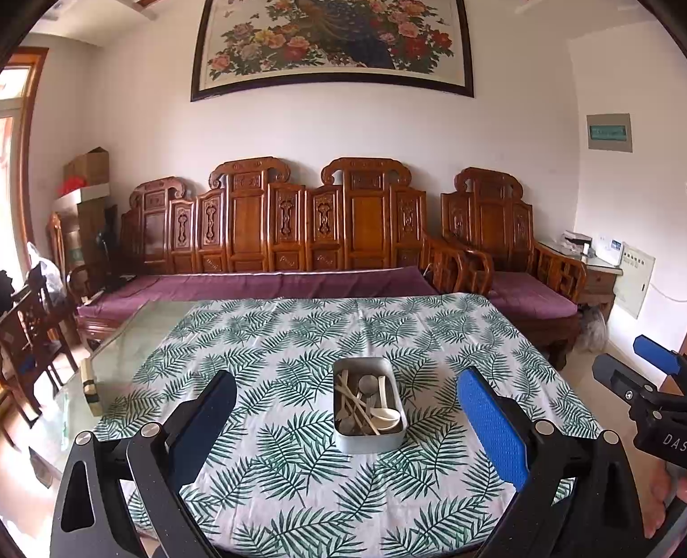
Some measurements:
Out of pixel (213, 294) and pixel (246, 486), the one further from the camera is pixel (213, 294).
The camera sees pixel (171, 189) at a depth of one hundred forty-nine centimetres.
The nearer to the camera, of pixel (409, 319) and pixel (379, 504), is pixel (379, 504).
Pixel (495, 166) is more remote from the camera than pixel (367, 339) by seventy-seven centimetres.
The straight-line distance between pixel (171, 189) and pixel (409, 319) is one hundred sixty-five centimetres.
As the crow flies, pixel (213, 294) to pixel (367, 339) is ninety centimetres.
